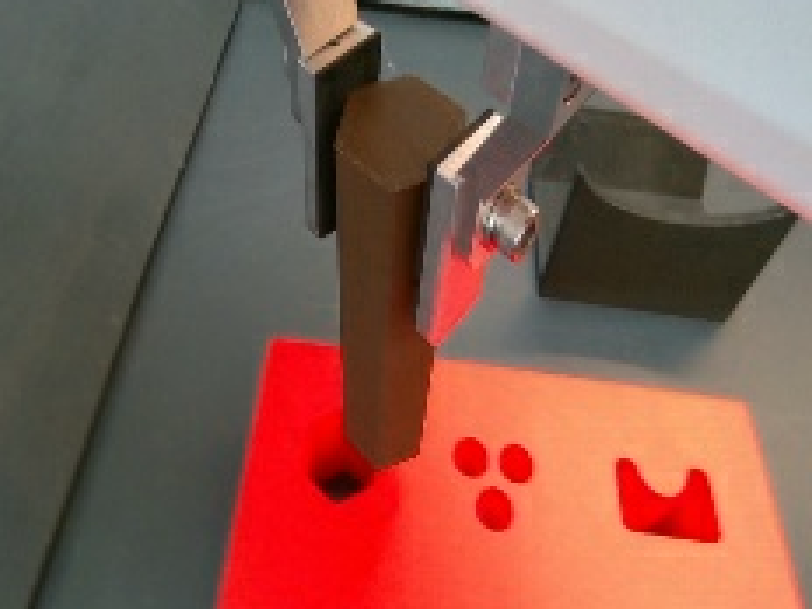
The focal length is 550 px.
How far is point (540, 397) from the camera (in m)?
0.255
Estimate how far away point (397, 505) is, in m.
0.231
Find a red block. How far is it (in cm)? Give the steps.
Position in the image: (610, 561)
Endpoints: (225, 575), (789, 575)
Span in the image = 789 − 225 = 564 px
True span ≈ 22.8 cm
Depth = focal length × true span ÷ span in the image = 550 × 22.8 ÷ 564 = 22.2 cm
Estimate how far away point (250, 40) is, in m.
0.462
